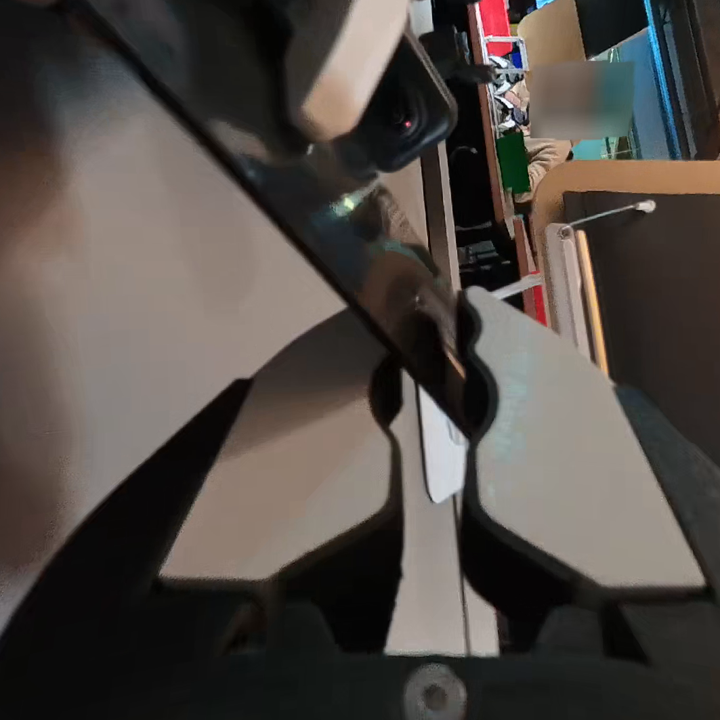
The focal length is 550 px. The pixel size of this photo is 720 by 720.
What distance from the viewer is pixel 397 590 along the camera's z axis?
36.5 cm

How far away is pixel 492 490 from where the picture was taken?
0.248ft

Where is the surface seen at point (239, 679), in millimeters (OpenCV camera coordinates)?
(-11, 30, 56)

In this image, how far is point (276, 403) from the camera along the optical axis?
94 mm

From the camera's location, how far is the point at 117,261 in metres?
0.175

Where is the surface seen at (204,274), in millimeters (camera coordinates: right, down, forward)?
(-56, -34, 214)

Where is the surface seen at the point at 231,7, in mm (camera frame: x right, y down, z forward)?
(-21, -59, 91)

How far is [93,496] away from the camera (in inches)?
6.29

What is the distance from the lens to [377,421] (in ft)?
0.297

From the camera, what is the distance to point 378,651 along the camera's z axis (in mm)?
324

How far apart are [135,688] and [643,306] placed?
0.451m

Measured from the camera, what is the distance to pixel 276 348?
258 mm

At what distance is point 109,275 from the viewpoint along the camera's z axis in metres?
0.172
